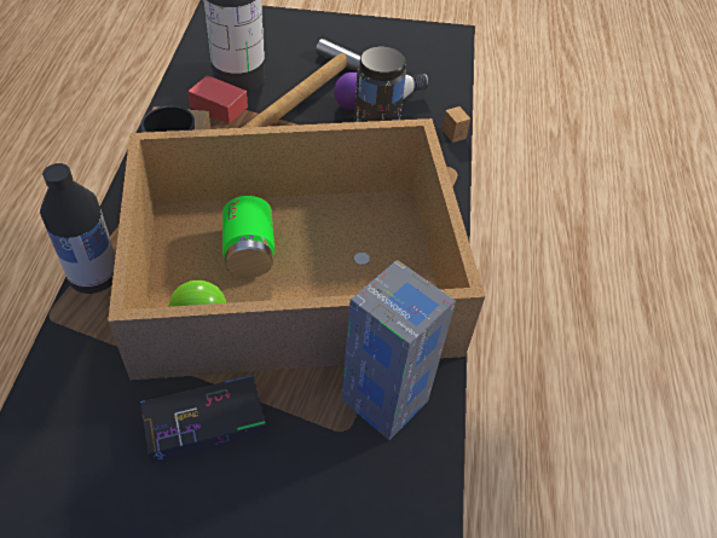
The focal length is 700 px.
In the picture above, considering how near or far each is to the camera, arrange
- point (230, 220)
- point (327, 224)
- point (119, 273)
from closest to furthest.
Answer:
point (119, 273) < point (230, 220) < point (327, 224)

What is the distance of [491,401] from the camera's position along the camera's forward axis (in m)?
1.534

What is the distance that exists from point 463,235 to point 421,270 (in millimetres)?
128

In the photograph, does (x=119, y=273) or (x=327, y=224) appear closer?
(x=119, y=273)

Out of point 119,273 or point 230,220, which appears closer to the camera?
point 119,273

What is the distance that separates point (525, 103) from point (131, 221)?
65.45 inches

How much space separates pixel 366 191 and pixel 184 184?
10.26 inches

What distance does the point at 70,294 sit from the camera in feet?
2.891

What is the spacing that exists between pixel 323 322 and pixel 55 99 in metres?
1.702

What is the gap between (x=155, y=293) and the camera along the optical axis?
887mm

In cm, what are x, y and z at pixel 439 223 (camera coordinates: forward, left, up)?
(89.1, -10.1, 5.7)

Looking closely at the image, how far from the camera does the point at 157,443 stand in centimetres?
73.6

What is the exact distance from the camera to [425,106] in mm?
1163

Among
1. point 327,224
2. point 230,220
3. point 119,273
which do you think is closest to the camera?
point 119,273

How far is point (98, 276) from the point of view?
866 millimetres

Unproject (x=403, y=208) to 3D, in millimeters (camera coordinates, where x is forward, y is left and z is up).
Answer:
(1008, -63, 86)

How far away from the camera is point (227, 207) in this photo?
91.3 cm

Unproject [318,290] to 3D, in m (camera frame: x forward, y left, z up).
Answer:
(0.906, 0.051, -0.028)

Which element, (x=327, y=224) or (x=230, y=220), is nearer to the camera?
(x=230, y=220)

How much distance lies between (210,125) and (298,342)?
47.2cm

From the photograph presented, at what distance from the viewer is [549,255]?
1.811 meters

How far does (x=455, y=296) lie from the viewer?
2.508ft

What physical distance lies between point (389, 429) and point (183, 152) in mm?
452
